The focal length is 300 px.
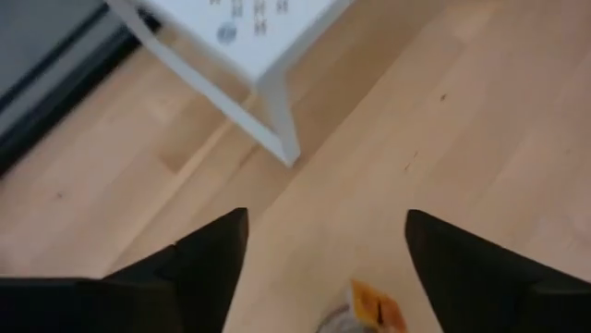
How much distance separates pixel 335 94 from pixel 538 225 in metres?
0.217

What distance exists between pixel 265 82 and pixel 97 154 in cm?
25.0

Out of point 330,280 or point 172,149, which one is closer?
point 330,280

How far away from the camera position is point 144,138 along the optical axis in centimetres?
30.7

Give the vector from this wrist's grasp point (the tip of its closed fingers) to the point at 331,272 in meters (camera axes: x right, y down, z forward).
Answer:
(0.019, 0.070, 0.150)

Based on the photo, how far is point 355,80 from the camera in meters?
0.309

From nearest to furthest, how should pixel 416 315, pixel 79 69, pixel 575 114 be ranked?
pixel 416 315
pixel 575 114
pixel 79 69

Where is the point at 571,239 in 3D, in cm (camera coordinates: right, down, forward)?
(23.3, 5.9, 25.3)

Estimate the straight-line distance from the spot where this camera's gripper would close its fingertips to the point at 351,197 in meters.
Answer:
0.171

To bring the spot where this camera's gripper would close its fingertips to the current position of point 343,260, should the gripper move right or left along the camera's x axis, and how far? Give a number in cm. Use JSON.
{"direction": "right", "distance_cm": 2.9}

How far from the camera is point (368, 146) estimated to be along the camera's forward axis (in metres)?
0.288

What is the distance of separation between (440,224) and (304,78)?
0.253 m

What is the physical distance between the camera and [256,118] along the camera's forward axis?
0.304 metres

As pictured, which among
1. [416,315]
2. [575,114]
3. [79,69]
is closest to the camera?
[416,315]

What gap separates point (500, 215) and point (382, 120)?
0.134 metres

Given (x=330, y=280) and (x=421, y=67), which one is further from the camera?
(x=421, y=67)

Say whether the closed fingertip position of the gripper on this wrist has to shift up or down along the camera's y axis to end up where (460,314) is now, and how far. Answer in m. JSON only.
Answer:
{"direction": "down", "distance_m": 0.018}

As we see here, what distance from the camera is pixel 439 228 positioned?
0.287 ft

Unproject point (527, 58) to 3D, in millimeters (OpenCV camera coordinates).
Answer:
(234, -113, 302)

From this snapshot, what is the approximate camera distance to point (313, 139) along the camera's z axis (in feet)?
0.965

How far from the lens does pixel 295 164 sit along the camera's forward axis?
288 mm

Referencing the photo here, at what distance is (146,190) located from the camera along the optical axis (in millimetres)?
291

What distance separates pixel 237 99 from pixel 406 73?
0.580ft

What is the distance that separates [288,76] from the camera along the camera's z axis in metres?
0.315

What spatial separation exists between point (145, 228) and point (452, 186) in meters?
0.289

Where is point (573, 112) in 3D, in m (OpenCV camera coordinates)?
(0.263, -0.055, 0.283)
